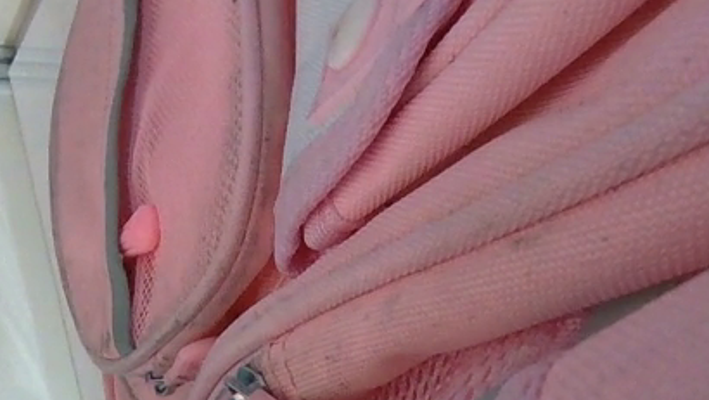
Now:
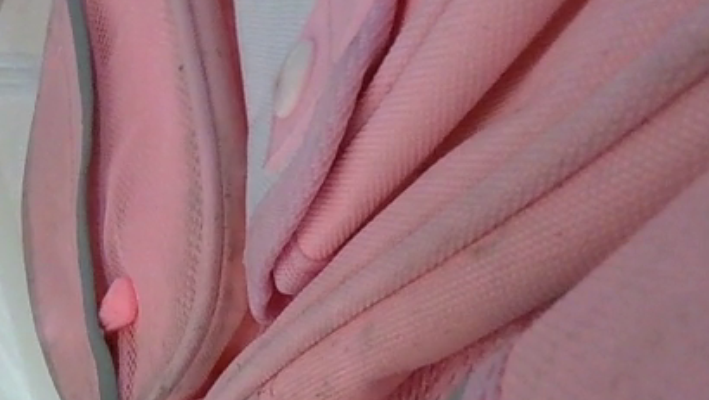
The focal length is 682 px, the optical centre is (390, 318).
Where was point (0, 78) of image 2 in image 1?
[33, 72]
